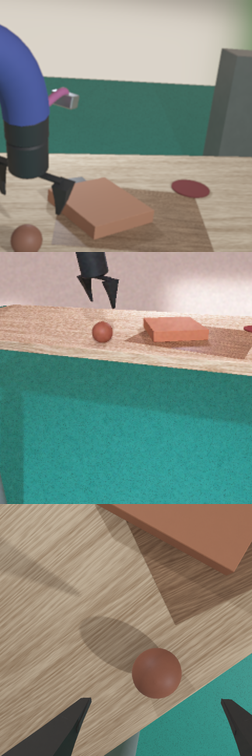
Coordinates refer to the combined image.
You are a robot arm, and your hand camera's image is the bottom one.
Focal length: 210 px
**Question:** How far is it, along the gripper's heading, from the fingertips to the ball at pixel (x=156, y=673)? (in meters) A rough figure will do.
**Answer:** 0.05 m

